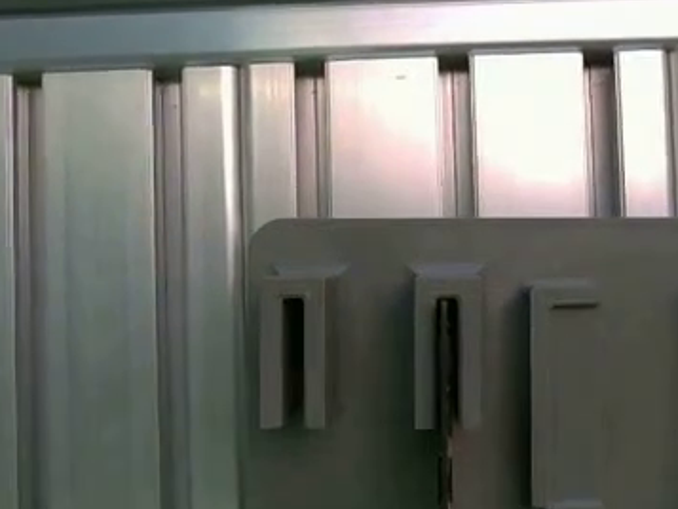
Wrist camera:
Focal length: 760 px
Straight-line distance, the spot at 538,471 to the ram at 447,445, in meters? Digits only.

0.025

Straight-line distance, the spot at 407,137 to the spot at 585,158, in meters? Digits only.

0.049

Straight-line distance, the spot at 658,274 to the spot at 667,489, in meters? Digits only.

0.056

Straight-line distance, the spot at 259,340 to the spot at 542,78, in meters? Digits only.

0.103

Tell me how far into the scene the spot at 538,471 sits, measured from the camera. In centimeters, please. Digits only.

18.4

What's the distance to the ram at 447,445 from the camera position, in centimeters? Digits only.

18.0

